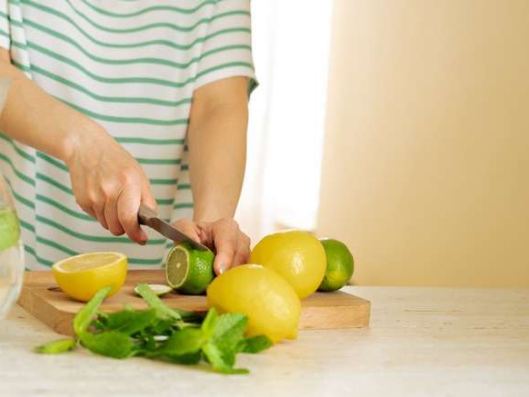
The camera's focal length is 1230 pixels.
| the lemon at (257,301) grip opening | 0.058 m |
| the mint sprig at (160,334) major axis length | 0.186 m |
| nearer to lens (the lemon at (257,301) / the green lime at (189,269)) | The lemon |
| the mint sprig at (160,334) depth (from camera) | 1.004 m |
